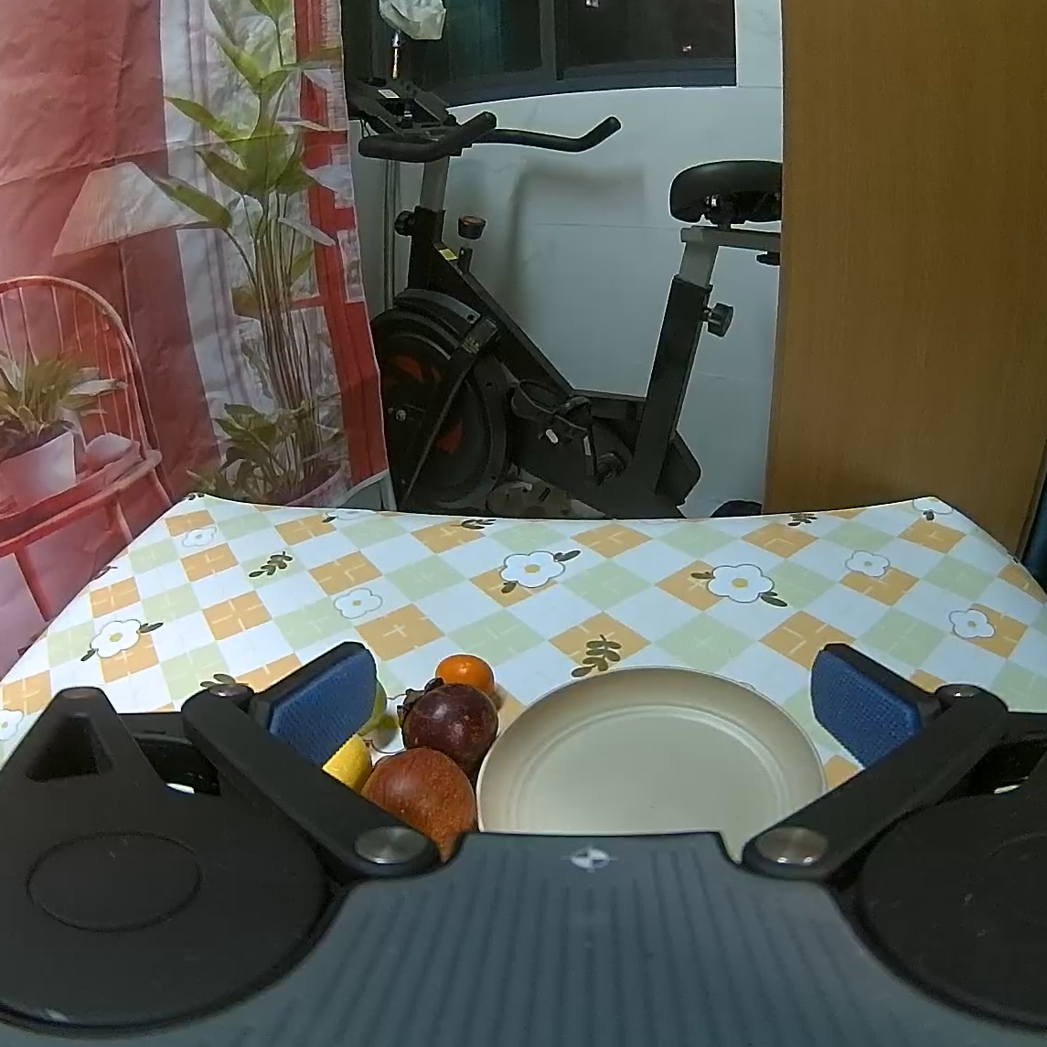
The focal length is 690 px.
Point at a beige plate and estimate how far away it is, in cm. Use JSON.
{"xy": [632, 748], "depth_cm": 40.7}
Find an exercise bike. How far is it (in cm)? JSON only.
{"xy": [475, 401], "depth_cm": 138.2}
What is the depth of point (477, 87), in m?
1.526
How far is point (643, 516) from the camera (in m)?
1.299
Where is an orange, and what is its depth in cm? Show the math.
Pixel: (449, 665)
Endpoints: (439, 662), (493, 679)
Span in the image = √((493 − 439)² + (679 − 662)²) = 57 px
Actual span ≈ 3.9 cm
Distance = focal length × actual span ÷ span in the image = 690 × 3.9 ÷ 57 = 47.2 cm
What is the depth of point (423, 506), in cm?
156.5
